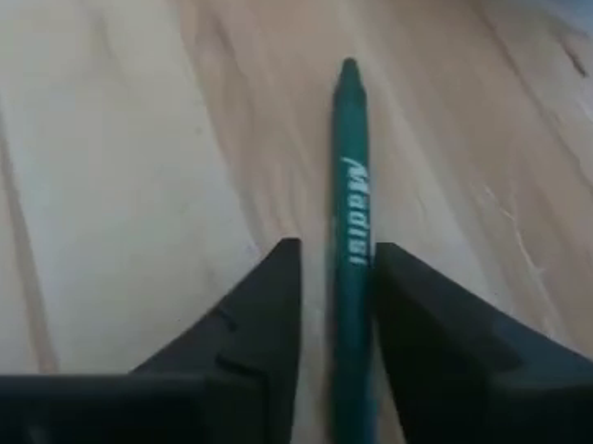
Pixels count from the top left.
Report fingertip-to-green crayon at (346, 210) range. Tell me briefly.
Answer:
Around 0.8 inches, I'd say.
